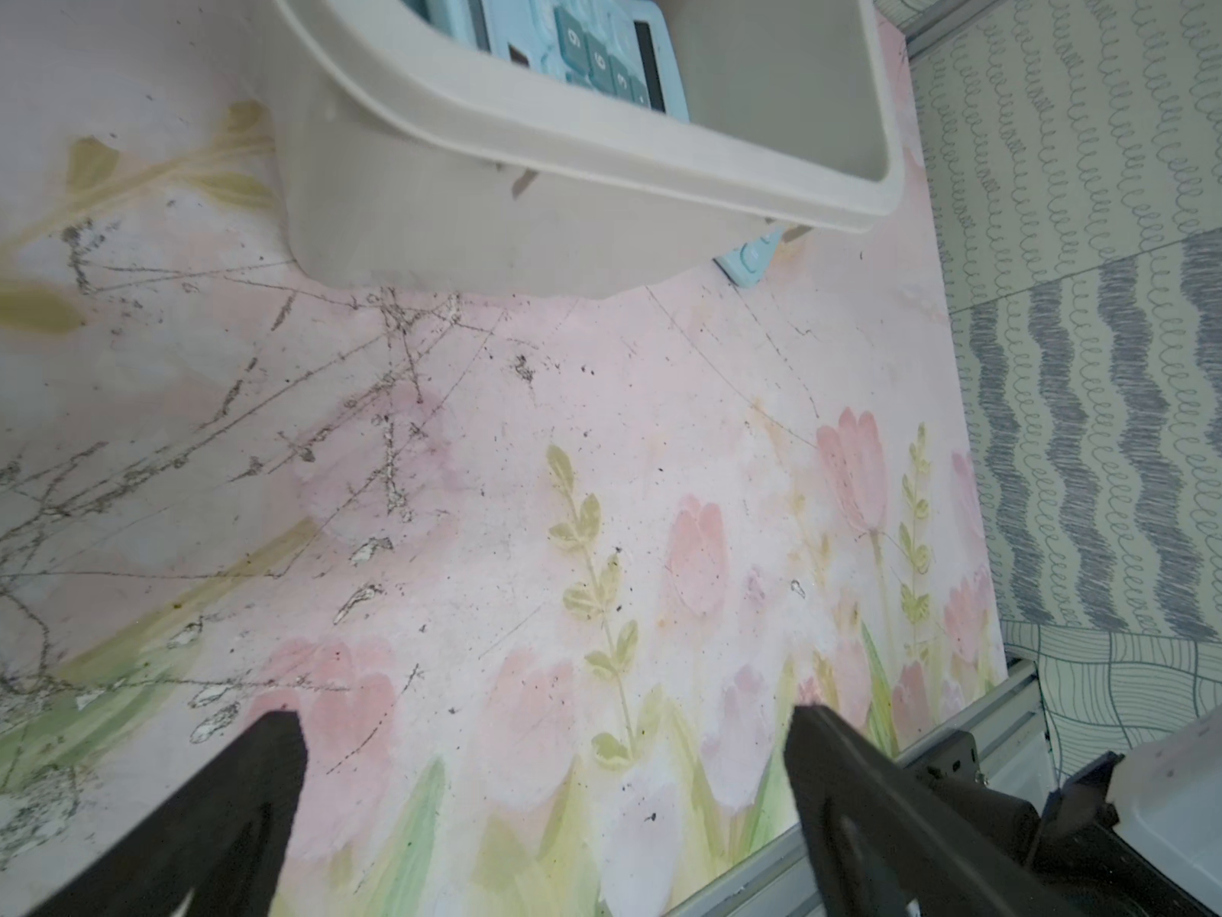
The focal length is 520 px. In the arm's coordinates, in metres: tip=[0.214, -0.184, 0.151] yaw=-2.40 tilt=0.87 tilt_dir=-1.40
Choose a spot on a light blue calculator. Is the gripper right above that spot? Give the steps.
Light blue calculator: pixel (593, 43)
Where the gripper would land: (366, 653)
Offset right in the picture ≈ 0.043 m
Offset up in the picture ≈ 0.206 m
Picture right, in the arm's axes = (cos(yaw), sin(yaw)) = (cos(-2.40), sin(-2.40)) = (-0.737, -0.675)
Picture up, in the arm's axes = (-sin(yaw), cos(yaw)) = (0.675, -0.737)
Move = offset right × picture right + offset up × picture up = 0.043 × (-0.737, -0.675) + 0.206 × (0.675, -0.737) = (0.107, -0.181) m
New position = tip + move = (0.214, -0.184) + (0.107, -0.181) = (0.321, -0.365) m
Length of the move = √(0.107² + (-0.181)²) = 0.210 m
Lined up (within 0.02 m)? 0.210 ≥ 0.02, so no
